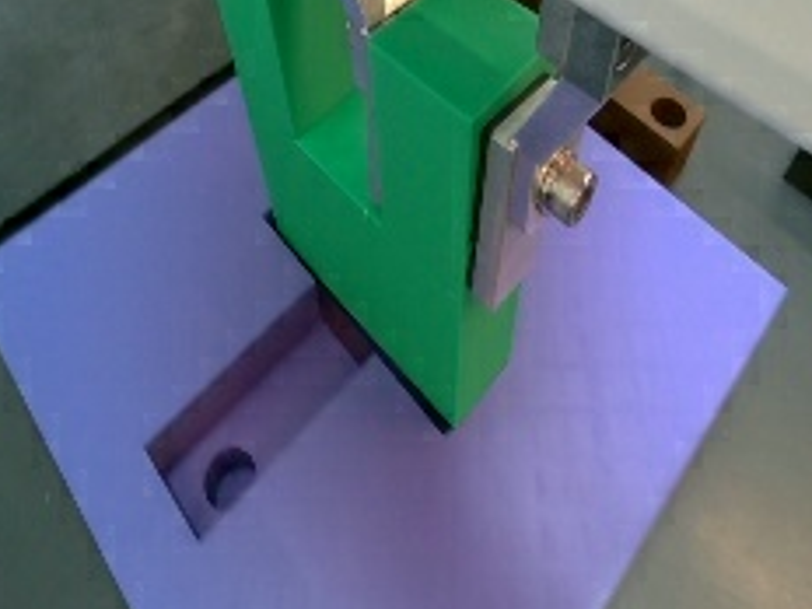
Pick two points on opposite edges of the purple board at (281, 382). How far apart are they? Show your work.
True size ≈ 24.3 cm
Edges: (23, 232), (616, 576)
Size in pixels = √((616 - 23)² + (576 - 232)²) = 686 px
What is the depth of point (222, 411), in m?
0.21
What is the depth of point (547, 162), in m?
0.11
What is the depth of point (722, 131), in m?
0.33
